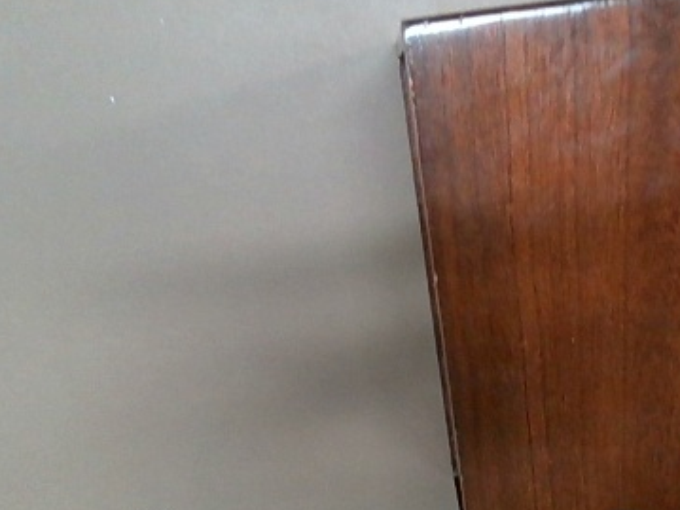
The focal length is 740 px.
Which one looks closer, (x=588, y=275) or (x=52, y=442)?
(x=588, y=275)

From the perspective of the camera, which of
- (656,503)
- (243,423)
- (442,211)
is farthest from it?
(243,423)

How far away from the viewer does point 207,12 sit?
514 millimetres

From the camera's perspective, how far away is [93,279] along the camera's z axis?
56.2 centimetres

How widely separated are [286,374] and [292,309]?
53mm

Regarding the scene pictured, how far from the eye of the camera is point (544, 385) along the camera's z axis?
343 mm

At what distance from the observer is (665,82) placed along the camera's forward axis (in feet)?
1.01

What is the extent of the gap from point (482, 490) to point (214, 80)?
33.0cm

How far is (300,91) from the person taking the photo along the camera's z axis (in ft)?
1.72

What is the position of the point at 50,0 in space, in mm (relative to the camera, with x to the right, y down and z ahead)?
(-193, -170, 518)

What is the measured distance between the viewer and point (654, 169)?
12.49 inches

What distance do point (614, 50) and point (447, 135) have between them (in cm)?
8.0

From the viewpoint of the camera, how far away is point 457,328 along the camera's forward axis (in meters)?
0.34

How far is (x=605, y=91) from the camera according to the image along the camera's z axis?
1.021 feet

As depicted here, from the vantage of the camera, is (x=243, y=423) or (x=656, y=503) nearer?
(x=656, y=503)

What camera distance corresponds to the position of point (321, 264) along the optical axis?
1.805ft

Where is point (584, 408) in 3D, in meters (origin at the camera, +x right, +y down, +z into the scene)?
(0.119, 0.075, 0.345)

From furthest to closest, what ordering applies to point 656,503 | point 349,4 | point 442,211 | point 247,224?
point 247,224
point 349,4
point 656,503
point 442,211

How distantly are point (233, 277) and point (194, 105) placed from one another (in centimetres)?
12.6

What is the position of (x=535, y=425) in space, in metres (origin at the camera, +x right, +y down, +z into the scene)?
(0.095, 0.083, 0.348)

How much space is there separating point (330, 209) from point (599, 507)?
28.0 cm

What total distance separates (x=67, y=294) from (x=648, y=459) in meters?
0.42
